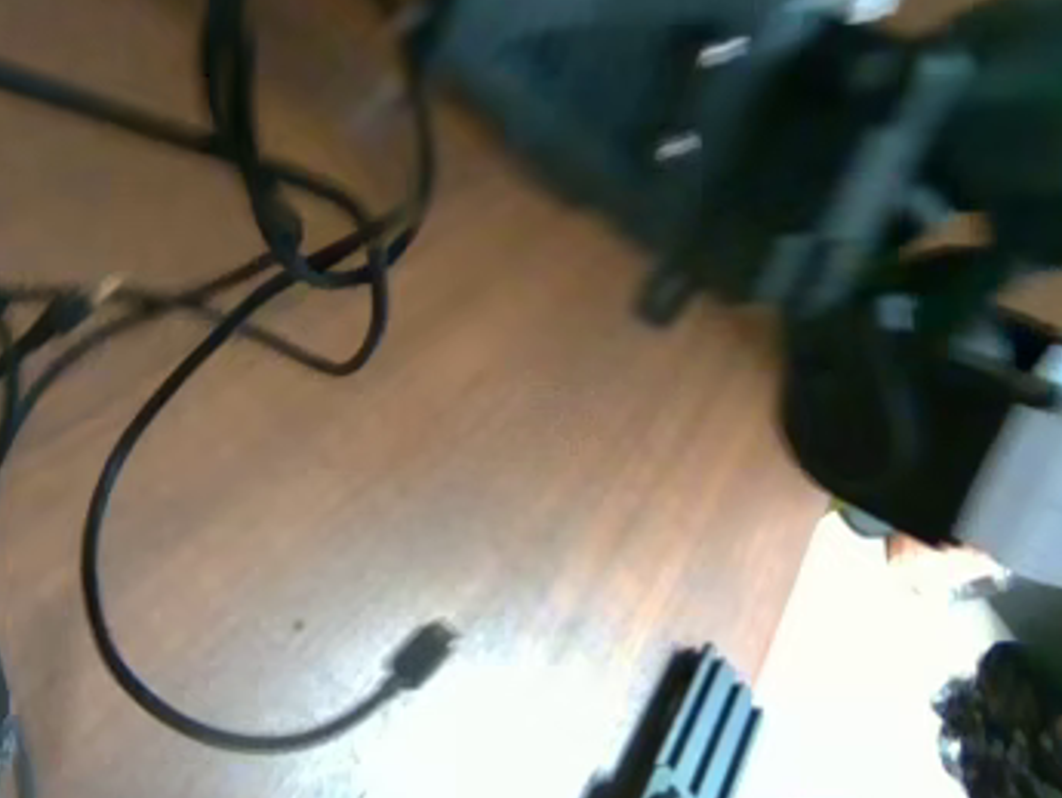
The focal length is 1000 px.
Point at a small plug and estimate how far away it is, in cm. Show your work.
Pixel: (420, 657)
Edges: (395, 682), (447, 630)
Size in the image = √((447 − 395)² + (682 − 630)²) = 74 px
Physical size ≈ 3.8 cm
Distance = focal length × physical size ÷ size in the image = 1000 × 3.8 ÷ 74 = 51.4 cm
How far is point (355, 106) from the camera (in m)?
0.667
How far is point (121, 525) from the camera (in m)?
0.440
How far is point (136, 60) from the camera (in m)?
0.567
